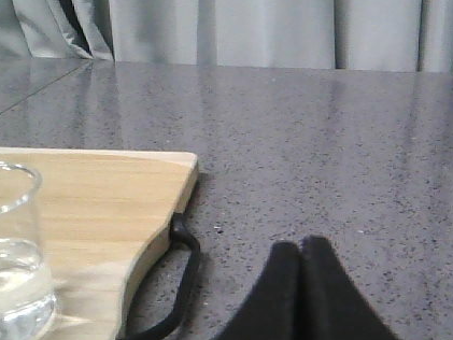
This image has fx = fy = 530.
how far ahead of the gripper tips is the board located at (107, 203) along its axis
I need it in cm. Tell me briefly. 17.6 cm more.
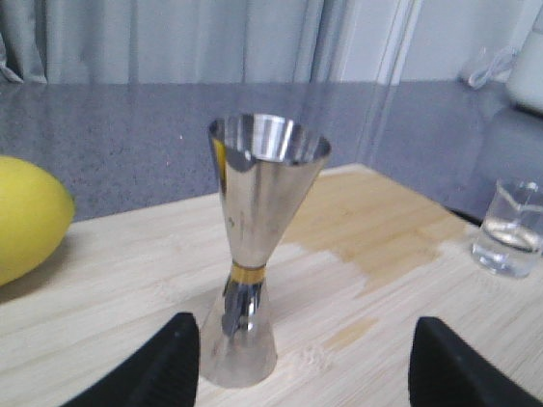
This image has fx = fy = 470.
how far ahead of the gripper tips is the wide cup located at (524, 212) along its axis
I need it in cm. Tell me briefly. 20.9 cm more.
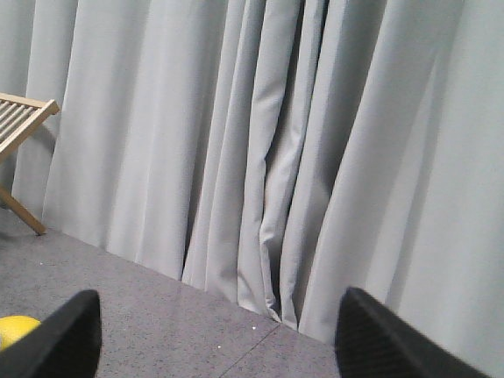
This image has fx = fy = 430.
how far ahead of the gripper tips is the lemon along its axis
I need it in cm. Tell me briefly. 24.6 cm more.
